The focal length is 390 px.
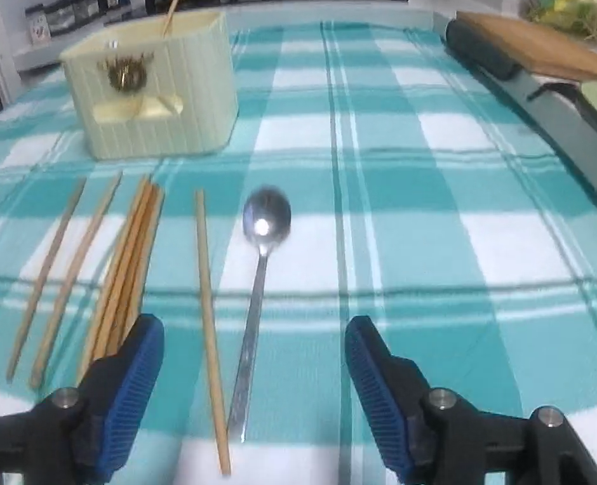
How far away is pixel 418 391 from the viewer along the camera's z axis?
0.085 metres

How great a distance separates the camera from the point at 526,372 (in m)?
0.187

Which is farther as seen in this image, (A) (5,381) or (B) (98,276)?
(B) (98,276)

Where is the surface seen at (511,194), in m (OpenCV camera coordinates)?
(0.189, -0.039, 0.306)

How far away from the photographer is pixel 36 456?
5.3cm

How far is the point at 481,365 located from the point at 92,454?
198 millimetres

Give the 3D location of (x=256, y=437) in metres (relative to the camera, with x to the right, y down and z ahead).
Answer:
(-0.018, 0.096, 0.174)

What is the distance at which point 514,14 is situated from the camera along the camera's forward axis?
0.728 metres

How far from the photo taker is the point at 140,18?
765mm

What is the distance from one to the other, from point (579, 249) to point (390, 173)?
7.04 inches

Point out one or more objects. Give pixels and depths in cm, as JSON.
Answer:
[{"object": "cream utensil holder", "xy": [158, 90], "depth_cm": 31.8}, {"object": "checked tablecloth", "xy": [418, 223], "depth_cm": 28.6}]

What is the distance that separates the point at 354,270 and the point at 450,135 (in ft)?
0.731

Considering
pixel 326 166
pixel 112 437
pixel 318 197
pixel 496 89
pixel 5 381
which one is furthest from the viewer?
pixel 496 89

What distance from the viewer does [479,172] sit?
33.1 centimetres

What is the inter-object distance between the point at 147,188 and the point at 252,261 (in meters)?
0.132

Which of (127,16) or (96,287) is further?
(127,16)

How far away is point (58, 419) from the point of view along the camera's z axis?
6.3 centimetres

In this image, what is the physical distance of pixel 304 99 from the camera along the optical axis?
18.04 inches
